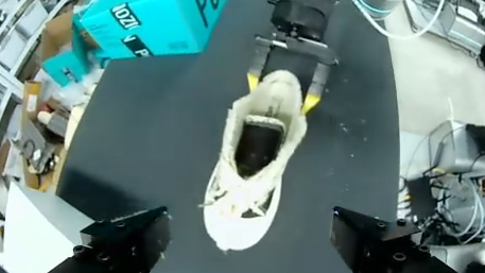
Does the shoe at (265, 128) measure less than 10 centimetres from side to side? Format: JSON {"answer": true}
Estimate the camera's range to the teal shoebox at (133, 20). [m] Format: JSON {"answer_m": 0.363}
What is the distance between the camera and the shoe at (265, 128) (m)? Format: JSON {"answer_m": 0.272}
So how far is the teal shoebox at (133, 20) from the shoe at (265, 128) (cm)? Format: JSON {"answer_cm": 34.6}
